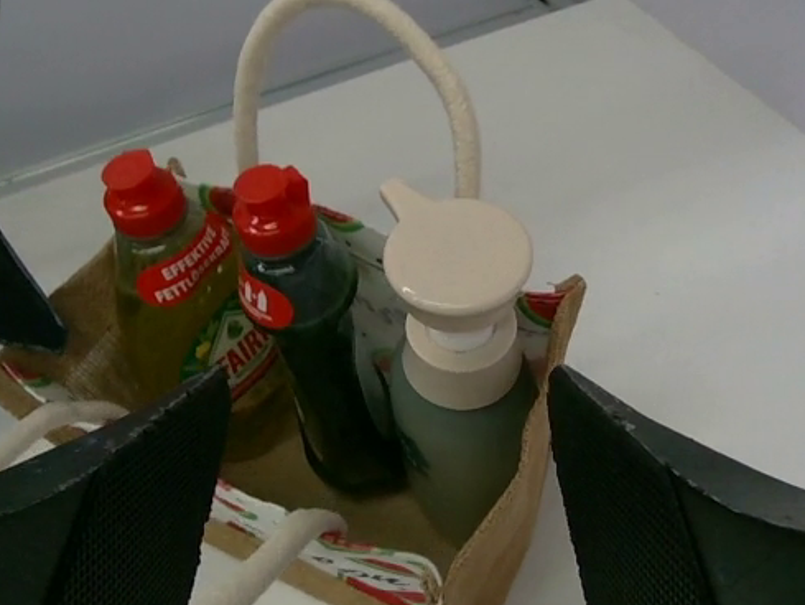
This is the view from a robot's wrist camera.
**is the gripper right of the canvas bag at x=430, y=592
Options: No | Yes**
No

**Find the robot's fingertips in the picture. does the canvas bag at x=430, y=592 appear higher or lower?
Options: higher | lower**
lower

